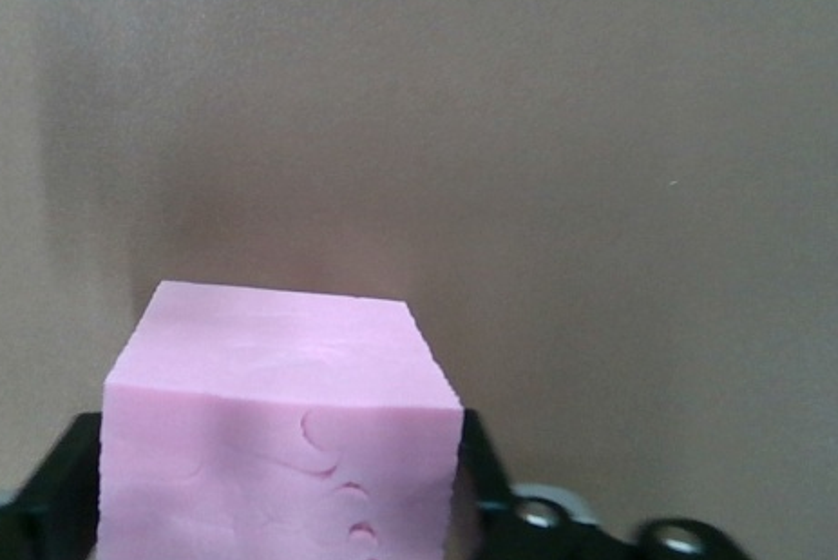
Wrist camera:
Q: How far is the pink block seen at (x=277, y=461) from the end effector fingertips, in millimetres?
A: 52
